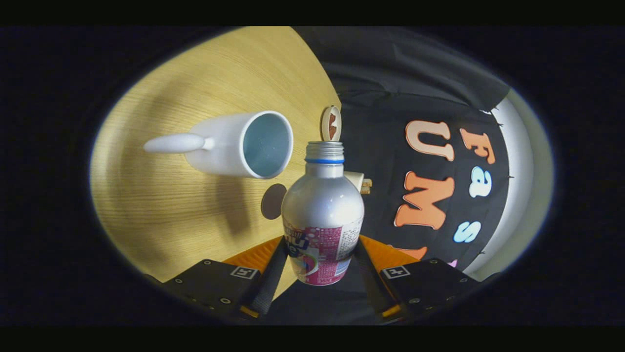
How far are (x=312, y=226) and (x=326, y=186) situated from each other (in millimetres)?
32

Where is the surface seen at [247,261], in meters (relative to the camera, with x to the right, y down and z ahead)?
(-0.050, 0.068, 0.089)

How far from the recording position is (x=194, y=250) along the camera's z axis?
137mm

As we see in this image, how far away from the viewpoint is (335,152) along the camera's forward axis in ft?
0.345

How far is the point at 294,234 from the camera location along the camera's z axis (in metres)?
0.109

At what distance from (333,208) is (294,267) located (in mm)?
89

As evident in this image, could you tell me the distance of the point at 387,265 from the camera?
84 mm

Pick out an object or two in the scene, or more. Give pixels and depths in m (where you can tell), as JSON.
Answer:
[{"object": "coaster", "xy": [331, 123]}, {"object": "cup", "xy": [244, 144]}, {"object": "uncapped bottle", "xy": [322, 215], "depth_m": 0.099}, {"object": "table", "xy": [161, 215]}]

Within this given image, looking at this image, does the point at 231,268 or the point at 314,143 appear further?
the point at 314,143

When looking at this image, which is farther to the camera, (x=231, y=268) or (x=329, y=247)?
(x=329, y=247)

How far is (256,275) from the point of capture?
6.9 cm

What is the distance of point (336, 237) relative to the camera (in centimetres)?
10.4

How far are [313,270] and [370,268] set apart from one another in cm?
5.5

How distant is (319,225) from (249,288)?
0.064 metres

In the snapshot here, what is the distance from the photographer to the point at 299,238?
0.108 metres

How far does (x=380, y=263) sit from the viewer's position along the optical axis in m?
0.088

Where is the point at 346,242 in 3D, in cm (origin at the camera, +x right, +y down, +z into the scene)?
(2.3, 5.6, 11.0)
